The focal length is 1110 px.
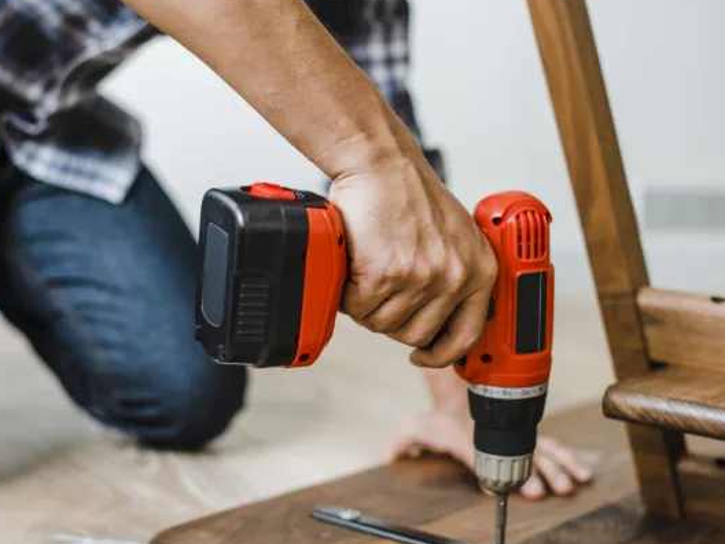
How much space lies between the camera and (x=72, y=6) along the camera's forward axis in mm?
1293

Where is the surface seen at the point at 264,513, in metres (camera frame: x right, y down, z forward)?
(-0.10, 0.25, 1.13)

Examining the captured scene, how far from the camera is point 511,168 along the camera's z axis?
2.60 metres

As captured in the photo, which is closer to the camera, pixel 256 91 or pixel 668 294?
pixel 256 91

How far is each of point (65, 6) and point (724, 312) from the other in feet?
2.66

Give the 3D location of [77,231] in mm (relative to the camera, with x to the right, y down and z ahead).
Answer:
(-373, -53, 1446)

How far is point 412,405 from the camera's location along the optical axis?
1.75m

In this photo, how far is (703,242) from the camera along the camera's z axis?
109 inches

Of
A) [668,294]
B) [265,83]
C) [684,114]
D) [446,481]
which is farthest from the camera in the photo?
[684,114]

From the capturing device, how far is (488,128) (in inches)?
101

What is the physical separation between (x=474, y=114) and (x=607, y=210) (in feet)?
5.13

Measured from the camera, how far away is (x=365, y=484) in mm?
1249

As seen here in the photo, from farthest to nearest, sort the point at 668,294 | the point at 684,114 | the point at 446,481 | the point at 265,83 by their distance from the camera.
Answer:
the point at 684,114, the point at 446,481, the point at 668,294, the point at 265,83

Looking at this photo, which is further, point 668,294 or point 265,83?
point 668,294

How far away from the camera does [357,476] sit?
128cm

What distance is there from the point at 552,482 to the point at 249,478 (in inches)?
15.1

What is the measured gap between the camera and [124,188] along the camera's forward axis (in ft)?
4.82

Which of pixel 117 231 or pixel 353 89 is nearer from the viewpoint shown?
pixel 353 89

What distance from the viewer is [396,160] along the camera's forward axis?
86cm

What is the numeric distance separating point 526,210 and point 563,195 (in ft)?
5.77

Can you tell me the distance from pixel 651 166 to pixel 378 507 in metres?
1.75

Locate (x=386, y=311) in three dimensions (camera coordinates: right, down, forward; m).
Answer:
(0.02, 0.03, 0.87)

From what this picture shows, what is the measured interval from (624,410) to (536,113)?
172 centimetres
